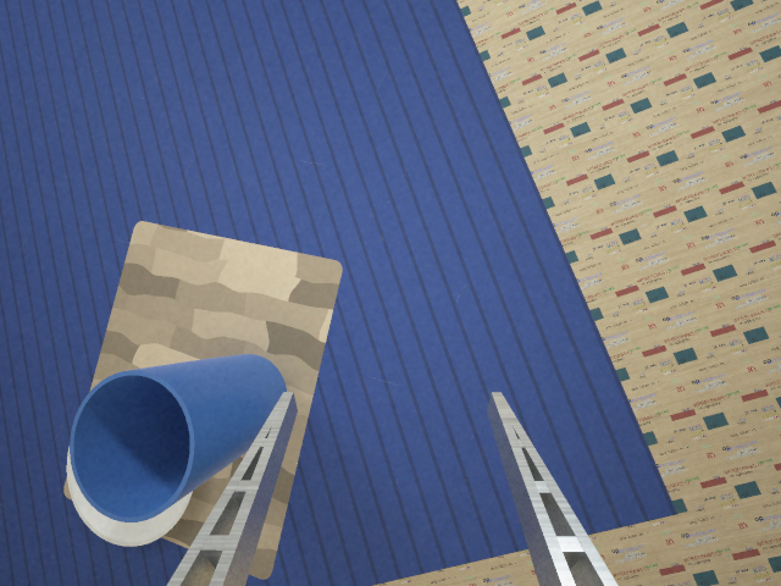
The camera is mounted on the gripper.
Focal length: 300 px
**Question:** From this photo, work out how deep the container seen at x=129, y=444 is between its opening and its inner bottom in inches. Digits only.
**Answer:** 5

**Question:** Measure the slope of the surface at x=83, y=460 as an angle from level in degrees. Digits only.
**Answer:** 90

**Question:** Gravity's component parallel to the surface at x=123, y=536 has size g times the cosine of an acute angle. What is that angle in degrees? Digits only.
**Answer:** 57

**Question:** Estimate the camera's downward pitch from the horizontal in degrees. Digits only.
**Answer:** 80

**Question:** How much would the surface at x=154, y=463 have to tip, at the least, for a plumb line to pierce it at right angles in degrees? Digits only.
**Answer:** 89

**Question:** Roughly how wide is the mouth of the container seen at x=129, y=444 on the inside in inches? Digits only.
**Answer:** 4

